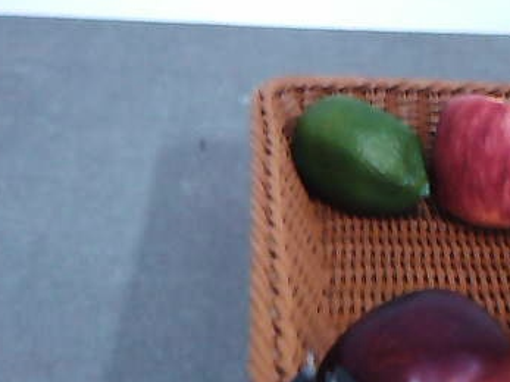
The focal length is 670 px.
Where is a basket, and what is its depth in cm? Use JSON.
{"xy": [327, 263], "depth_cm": 33.5}
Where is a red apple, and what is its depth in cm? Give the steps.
Location: (503, 149)
Edges: (495, 227), (505, 100)
Span in pixels = sqrt((505 - 495)^2 + (227 - 100)^2) = 127 px
Actual span: about 6.6 cm
Distance = focal length * actual span / span in pixels = 670 * 6.6 / 127 = 34.8 cm
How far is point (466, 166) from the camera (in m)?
0.342
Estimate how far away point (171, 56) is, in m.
0.607
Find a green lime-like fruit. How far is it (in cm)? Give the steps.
Location: (359, 156)
Edges: (360, 100), (360, 213)
Span in pixels = 213 - 100 = 113 px
Actual span: about 6.2 cm
Distance = focal length * actual span / span in pixels = 670 * 6.2 / 113 = 36.8 cm
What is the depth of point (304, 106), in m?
0.395
